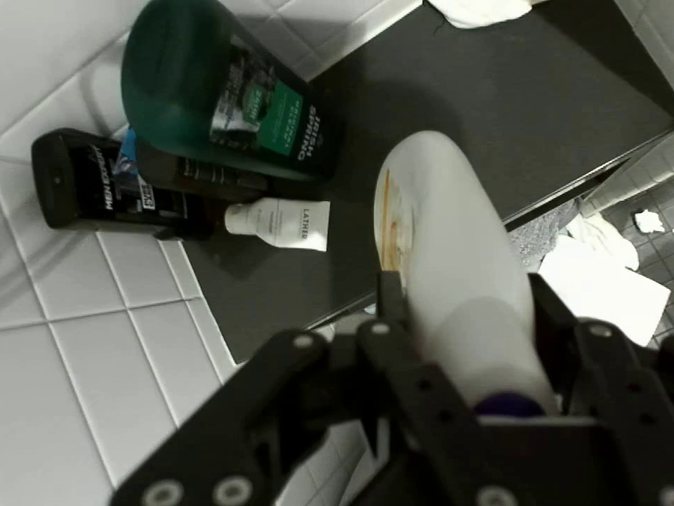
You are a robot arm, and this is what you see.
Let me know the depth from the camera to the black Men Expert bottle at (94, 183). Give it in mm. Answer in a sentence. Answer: The z-distance from the camera to the black Men Expert bottle at (94, 183) is 389 millimeters.
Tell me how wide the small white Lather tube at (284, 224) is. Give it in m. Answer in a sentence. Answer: Side to side, the width of the small white Lather tube at (284, 224) is about 0.046 meters.
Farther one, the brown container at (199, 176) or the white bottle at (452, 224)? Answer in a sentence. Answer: Of the brown container at (199, 176) and the white bottle at (452, 224), the more remote from the camera is the brown container.
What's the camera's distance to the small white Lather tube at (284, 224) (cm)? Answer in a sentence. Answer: Measured from the camera, the small white Lather tube at (284, 224) is 49.6 centimeters away.
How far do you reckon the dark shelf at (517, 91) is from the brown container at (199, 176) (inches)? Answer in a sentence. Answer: The Euclidean distance from the dark shelf at (517, 91) to the brown container at (199, 176) measures 10.7 inches.
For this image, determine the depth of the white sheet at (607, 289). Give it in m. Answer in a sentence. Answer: The white sheet at (607, 289) is at a depth of 1.259 meters.
